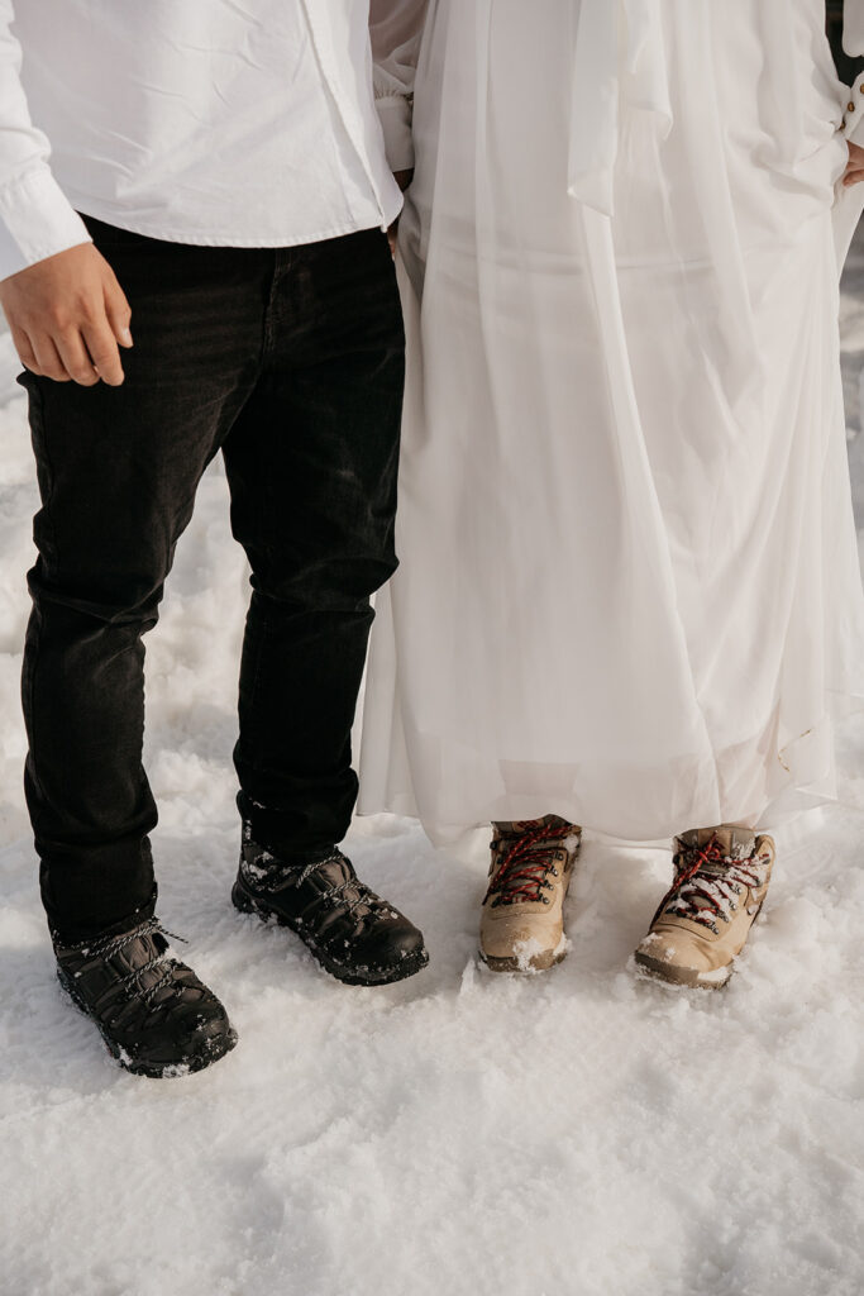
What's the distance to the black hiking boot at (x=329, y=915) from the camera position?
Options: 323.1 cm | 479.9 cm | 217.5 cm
217.5 cm
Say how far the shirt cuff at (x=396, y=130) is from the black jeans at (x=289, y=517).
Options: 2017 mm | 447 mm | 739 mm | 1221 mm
447 mm
